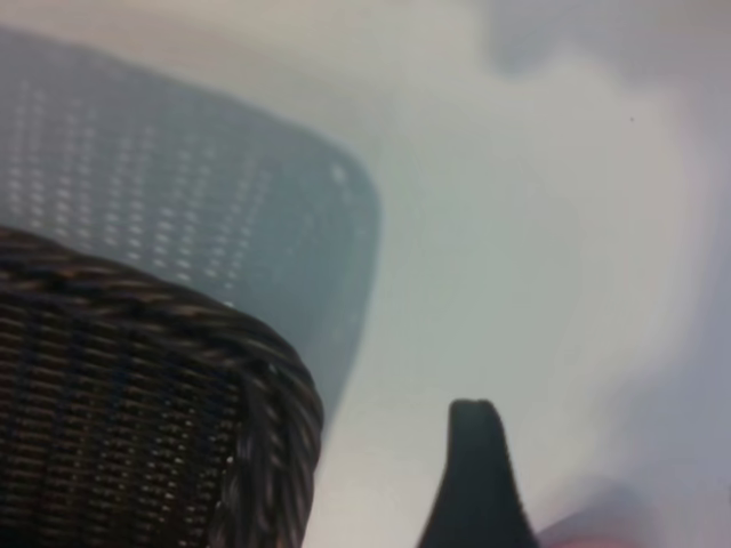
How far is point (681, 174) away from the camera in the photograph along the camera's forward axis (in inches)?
9.66

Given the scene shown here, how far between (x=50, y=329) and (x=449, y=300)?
17.0 cm

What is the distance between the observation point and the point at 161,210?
0.256 meters

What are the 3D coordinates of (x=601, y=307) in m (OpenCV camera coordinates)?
(0.098, 0.020, 0.249)

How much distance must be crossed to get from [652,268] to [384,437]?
13.5 cm

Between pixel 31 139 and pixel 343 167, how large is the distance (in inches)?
5.22

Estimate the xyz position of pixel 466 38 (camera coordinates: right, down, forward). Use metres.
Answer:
(0.041, -0.094, 0.247)

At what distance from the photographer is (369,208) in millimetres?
253

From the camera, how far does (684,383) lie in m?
0.248

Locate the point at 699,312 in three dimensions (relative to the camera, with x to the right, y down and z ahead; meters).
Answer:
(0.138, 0.021, 0.247)

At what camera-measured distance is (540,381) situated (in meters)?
0.252

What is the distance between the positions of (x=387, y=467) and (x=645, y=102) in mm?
190

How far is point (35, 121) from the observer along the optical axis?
0.814 ft

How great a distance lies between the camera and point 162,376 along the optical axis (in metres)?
0.249

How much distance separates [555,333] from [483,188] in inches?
2.72

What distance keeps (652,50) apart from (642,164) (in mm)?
47

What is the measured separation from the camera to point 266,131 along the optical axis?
0.253 m

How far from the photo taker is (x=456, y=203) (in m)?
0.250
